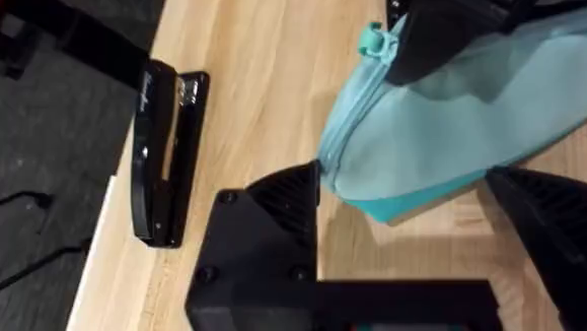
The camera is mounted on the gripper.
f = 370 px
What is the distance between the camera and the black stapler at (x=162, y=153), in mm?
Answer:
354 mm
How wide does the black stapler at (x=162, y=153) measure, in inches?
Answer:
2.4 in
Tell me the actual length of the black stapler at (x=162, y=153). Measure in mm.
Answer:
169 mm
